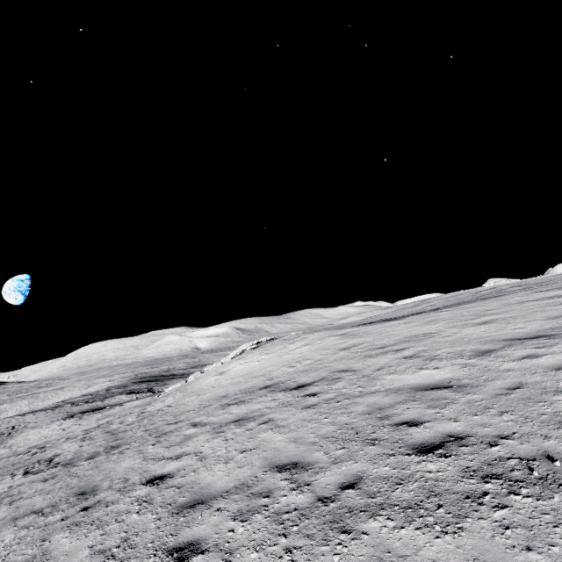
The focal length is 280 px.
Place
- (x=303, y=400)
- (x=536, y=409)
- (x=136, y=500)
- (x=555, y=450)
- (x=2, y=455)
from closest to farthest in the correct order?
(x=555, y=450)
(x=536, y=409)
(x=136, y=500)
(x=303, y=400)
(x=2, y=455)

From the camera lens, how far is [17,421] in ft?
131

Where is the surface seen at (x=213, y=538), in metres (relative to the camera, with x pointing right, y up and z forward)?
(-0.90, -3.44, 3.75)

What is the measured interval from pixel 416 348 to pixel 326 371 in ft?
11.4

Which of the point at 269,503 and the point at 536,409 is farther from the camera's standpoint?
the point at 536,409

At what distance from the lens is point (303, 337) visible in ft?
61.8

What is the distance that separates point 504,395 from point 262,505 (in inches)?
191

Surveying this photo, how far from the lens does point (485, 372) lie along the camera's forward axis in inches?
272

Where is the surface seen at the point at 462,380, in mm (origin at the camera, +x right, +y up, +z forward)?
(4381, -2408, 6789)

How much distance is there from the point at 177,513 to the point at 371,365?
7341 millimetres

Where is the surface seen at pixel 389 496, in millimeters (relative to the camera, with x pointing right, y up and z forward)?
(1360, -2703, 3523)

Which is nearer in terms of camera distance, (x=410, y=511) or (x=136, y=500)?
(x=410, y=511)

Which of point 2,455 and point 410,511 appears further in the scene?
point 2,455

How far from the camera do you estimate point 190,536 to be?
3961mm

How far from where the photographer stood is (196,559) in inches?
136

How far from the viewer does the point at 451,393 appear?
6176 millimetres

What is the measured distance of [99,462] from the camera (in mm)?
9359

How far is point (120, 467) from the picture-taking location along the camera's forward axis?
8.05 metres

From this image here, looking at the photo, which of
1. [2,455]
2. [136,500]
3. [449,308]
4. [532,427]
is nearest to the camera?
[532,427]

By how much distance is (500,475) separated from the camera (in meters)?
3.37

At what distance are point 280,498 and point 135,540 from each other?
2312mm

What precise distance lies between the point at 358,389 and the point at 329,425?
7.71 feet

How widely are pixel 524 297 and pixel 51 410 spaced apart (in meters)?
61.4
